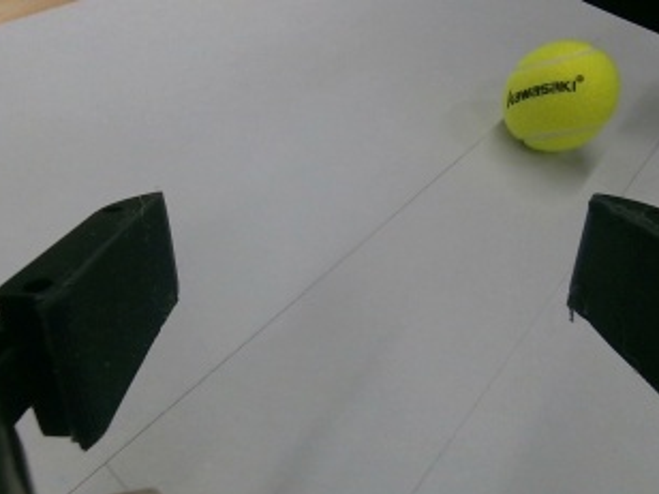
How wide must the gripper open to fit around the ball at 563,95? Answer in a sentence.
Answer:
Side to side, the width of the ball at 563,95 is about 6.4 centimeters.
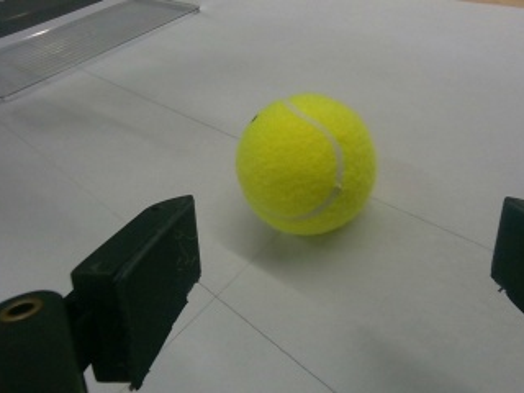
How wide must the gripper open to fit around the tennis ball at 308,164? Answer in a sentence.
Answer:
Side to side, the width of the tennis ball at 308,164 is about 6.2 centimeters.
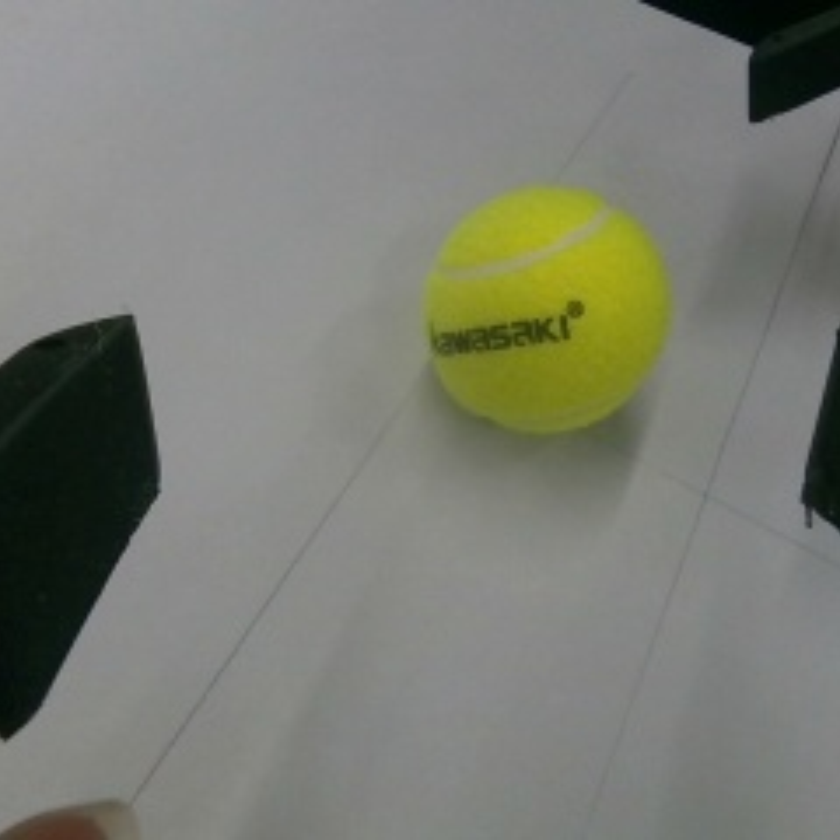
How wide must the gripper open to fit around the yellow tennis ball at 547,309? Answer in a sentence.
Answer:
Side to side, the width of the yellow tennis ball at 547,309 is about 6.3 centimeters.
